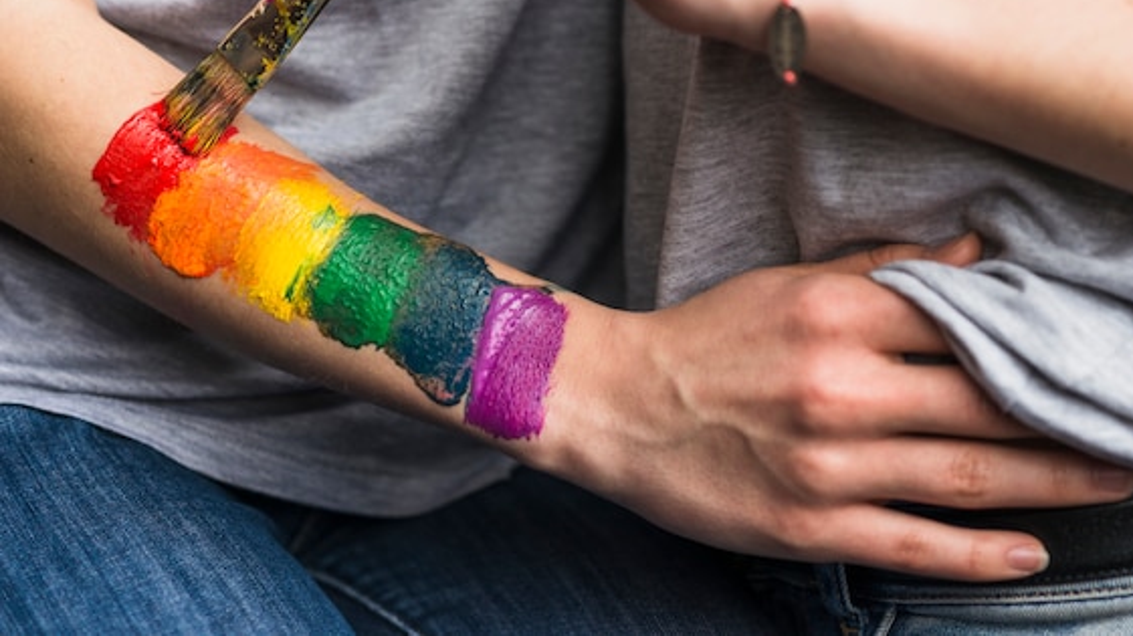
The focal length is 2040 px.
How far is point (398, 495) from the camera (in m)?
0.749
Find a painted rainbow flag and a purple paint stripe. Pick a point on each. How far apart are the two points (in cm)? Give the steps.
Painted rainbow flag: pixel (336, 269), depth ≈ 63.1 cm
Purple paint stripe: pixel (516, 362), depth ≈ 63.1 cm
Gap across the image ≈ 6.3 cm
Depth gap = 63.1 − 63.1 = 0.0 cm
Total distance = √(gap across the image² + depth gap²) = √(6.3² + 0.0²) = 6.3 cm
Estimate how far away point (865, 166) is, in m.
0.601
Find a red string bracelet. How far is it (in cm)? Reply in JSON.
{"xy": [786, 13], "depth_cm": 56.8}
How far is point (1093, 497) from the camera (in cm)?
59.1
